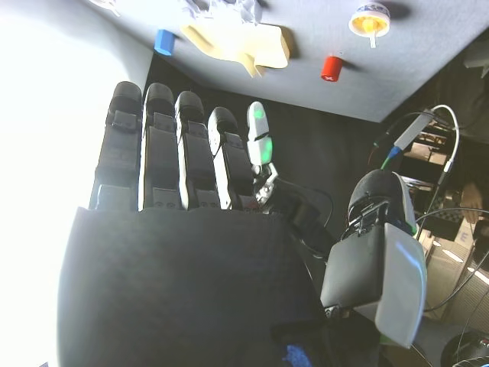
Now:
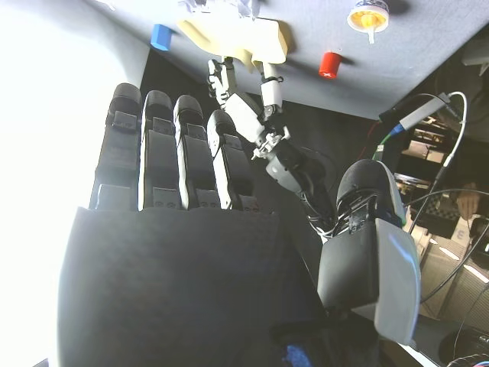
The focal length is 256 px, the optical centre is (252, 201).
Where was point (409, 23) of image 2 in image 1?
[410, 27]
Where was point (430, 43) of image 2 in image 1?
[431, 46]
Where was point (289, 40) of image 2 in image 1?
[290, 45]
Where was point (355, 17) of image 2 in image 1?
[357, 22]
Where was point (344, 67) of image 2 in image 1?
[346, 71]
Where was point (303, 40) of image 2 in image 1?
[305, 45]
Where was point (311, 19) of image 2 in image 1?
[313, 24]
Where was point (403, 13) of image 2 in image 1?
[404, 17]
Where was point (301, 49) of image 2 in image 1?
[303, 53]
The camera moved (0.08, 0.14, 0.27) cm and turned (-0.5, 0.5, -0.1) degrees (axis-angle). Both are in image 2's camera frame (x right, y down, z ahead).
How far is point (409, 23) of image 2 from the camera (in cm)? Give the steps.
Match in image 1: (410, 27)
Lens distortion: too large to triangulate
Estimated depth ≈ 28.3 cm
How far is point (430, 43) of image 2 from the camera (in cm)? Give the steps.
Match in image 1: (431, 46)
Lens distortion: too large to triangulate
Estimated depth ≈ 31.0 cm
